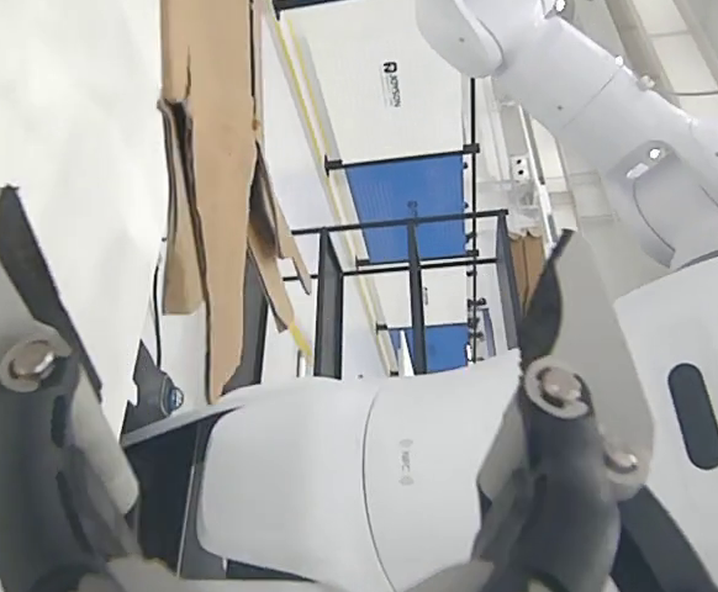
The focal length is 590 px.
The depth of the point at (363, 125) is 389 centimetres.
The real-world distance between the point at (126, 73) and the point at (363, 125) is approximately 357 centimetres.
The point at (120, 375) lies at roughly 44 centimetres from the camera.
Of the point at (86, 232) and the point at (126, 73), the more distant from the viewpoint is the point at (126, 73).
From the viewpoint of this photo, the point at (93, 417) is 9 centimetres away.
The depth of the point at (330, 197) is 412 centimetres.
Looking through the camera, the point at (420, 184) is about 389 centimetres away.
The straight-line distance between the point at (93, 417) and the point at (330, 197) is 410 centimetres.
